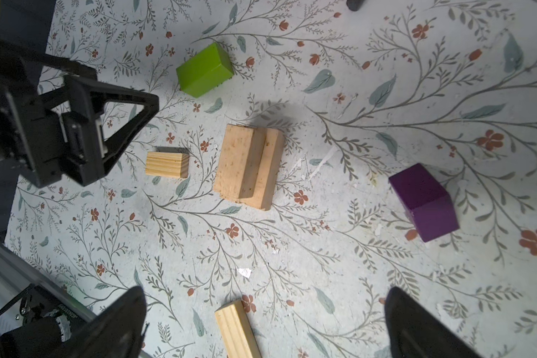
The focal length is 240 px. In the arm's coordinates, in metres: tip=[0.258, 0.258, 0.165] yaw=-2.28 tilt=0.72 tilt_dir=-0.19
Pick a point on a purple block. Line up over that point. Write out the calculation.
Purple block: pixel (423, 202)
Where the gripper would land: (326, 239)
Offset right in the picture ≈ 0.079 m
Offset up in the picture ≈ 0.034 m
Picture right, in the arm's axes = (cos(yaw), sin(yaw)) = (cos(-2.28), sin(-2.28)) = (-0.651, -0.759)
Picture up, in the arm's axes = (-sin(yaw), cos(yaw)) = (0.759, -0.651)
Move = offset right × picture right + offset up × picture up = 0.079 × (-0.651, -0.759) + 0.034 × (0.759, -0.651) = (-0.026, -0.082) m
New position = tip + move = (0.258, 0.258) + (-0.026, -0.082) = (0.232, 0.176) m
Distance to move = √((-0.026)² + (-0.082)²) = 0.086 m
Lined up before the move (within 0.02 m)? 0.086 ≥ 0.02, so no
